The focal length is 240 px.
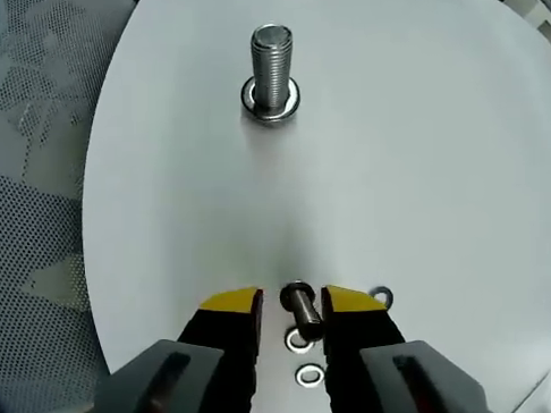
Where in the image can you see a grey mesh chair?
(5, 140)

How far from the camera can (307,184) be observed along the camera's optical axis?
0.146 m

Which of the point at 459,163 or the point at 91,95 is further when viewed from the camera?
the point at 91,95

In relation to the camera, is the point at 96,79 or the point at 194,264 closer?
the point at 194,264

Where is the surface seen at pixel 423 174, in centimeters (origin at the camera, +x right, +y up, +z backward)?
(10.7, 2.1, -14.9)

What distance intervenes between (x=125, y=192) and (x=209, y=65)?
11.5 cm

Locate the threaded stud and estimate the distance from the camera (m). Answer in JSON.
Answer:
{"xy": [272, 60], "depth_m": 0.096}

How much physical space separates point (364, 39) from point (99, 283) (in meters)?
0.298

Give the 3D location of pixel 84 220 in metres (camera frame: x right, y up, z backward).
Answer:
(-0.146, -0.015, -0.140)

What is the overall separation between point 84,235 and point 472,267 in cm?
30.2

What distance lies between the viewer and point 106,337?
0.128 meters

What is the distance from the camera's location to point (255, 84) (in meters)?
0.121

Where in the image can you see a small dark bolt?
(301, 312)

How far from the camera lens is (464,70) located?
0.548 feet

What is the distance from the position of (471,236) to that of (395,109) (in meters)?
0.119

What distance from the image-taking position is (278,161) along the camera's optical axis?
148mm

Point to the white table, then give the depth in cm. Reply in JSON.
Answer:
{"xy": [414, 140], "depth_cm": 15.2}

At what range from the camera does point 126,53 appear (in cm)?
16.3

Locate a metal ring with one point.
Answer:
[293, 99]

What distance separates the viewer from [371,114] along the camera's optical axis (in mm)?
154

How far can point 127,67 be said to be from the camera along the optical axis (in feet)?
0.526
